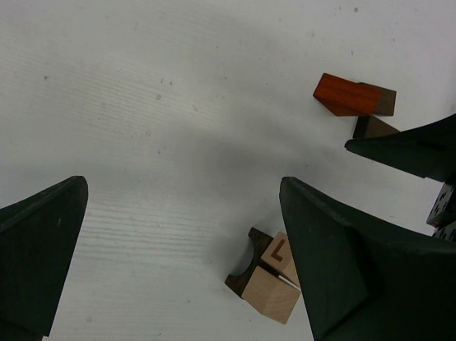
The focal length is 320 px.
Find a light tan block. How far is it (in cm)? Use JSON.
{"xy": [267, 292], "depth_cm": 25.9}
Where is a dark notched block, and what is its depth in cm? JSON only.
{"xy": [369, 126], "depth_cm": 35.2}
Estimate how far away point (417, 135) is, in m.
0.247
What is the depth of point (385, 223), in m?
0.090
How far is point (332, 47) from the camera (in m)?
0.342
